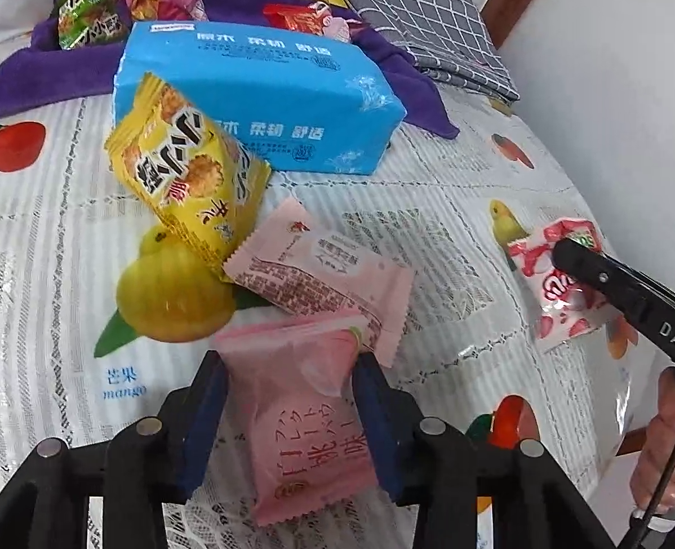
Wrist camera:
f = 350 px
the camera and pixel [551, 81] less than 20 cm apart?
No.
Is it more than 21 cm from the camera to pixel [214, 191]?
No.
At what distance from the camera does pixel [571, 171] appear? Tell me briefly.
Maybe 54.0 cm.
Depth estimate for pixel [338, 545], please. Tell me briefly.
Pixel [338, 545] sits about 10.2 cm away.
